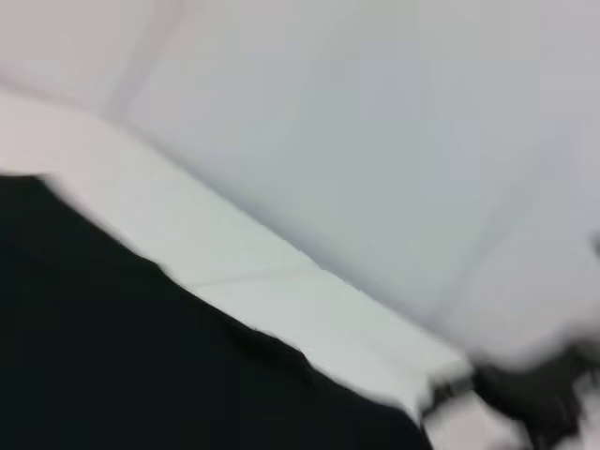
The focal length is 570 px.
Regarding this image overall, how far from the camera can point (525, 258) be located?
2.822ft

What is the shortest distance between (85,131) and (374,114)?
482 mm

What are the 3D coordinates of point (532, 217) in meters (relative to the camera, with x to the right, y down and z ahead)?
(0.354, -0.017, 0.852)

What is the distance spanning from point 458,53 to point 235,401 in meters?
0.660

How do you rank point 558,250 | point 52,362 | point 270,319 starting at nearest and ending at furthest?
point 52,362, point 270,319, point 558,250

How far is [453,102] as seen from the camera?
89.4 cm

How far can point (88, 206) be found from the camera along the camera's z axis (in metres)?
0.695

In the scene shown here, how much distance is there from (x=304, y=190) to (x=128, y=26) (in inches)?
17.58

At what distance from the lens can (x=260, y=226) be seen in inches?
38.89

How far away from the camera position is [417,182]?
0.923 metres

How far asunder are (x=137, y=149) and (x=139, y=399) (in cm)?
68.8

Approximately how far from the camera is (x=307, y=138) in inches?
39.52

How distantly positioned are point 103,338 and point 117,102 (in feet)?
2.534

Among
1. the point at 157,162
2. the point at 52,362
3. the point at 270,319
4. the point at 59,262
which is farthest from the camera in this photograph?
the point at 157,162

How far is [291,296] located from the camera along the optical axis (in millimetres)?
756

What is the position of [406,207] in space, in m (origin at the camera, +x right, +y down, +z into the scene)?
(0.184, -0.034, 0.933)

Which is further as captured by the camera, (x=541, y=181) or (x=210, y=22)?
(x=210, y=22)

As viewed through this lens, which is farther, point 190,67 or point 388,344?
point 190,67

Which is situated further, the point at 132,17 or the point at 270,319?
the point at 132,17

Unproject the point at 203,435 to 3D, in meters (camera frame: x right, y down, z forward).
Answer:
(-0.064, 0.149, 0.414)

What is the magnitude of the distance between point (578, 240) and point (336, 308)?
36.3 cm

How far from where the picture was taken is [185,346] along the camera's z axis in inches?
20.26

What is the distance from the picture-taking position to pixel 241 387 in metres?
0.494
